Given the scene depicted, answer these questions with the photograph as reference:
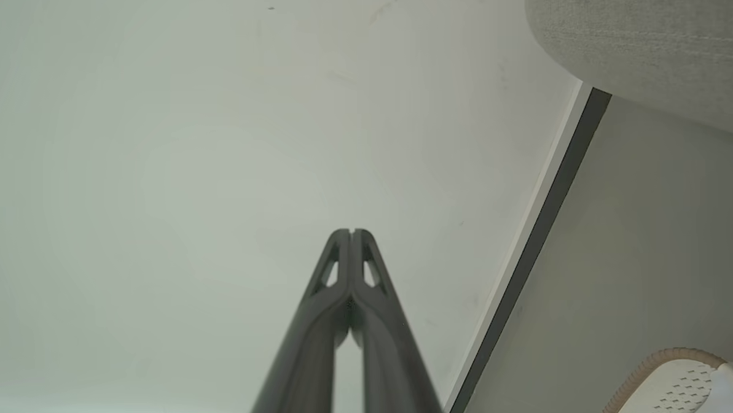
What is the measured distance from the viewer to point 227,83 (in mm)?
566

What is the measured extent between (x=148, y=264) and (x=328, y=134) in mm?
466

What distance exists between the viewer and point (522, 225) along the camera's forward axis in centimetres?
73.7

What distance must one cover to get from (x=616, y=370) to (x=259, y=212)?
2.194 ft

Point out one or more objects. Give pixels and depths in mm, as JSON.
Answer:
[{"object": "pale wall", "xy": [182, 108], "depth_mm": 577}]

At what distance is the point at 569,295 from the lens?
685 millimetres

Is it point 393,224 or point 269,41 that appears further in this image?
point 393,224

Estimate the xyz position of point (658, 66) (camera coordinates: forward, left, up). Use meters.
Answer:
(0.216, -0.177, 0.085)

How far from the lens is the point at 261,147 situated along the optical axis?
0.620m

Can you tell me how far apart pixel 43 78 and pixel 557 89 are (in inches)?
32.86

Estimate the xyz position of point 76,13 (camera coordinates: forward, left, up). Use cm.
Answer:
(49.9, 42.4, 28.3)

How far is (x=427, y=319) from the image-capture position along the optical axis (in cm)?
84.7

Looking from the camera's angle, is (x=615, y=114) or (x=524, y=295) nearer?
(x=615, y=114)

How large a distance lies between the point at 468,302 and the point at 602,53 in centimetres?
66.6

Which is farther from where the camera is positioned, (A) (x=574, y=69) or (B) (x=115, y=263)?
(B) (x=115, y=263)

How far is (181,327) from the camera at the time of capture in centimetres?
80.1

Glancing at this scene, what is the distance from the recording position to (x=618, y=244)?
58.9 centimetres

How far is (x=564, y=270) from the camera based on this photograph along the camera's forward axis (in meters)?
0.708
